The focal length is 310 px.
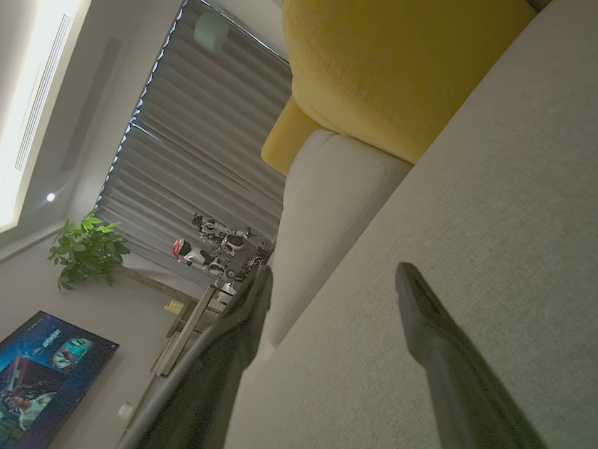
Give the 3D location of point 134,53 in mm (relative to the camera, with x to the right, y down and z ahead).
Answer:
(-1763, -1843, 3589)

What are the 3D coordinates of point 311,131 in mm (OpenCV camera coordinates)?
(124, -845, 2893)

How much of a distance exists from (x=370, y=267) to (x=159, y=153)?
406.2cm

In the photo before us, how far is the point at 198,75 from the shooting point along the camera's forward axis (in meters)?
3.67

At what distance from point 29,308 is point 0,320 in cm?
24.0

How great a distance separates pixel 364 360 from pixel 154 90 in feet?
13.68

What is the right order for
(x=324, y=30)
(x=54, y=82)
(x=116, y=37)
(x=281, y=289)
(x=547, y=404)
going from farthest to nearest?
(x=116, y=37), (x=54, y=82), (x=281, y=289), (x=324, y=30), (x=547, y=404)

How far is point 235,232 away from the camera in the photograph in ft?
12.30

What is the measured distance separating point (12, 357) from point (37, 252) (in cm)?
136.0

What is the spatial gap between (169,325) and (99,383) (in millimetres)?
932

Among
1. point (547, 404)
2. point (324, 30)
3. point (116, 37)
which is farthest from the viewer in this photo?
point (116, 37)

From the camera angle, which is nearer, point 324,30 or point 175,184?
point 324,30

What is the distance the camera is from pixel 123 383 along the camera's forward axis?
2644 millimetres

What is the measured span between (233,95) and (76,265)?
8.071ft

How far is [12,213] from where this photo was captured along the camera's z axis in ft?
10.02

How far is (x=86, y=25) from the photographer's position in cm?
290.4

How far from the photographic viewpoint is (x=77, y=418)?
225.4 cm

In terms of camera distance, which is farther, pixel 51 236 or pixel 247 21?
pixel 51 236

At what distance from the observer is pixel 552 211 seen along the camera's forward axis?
0.602ft

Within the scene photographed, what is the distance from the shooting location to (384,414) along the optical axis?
0.712 feet

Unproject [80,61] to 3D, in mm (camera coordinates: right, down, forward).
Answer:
(-1999, -1489, 3053)

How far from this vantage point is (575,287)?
5.80 inches

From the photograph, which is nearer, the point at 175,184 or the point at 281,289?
the point at 281,289
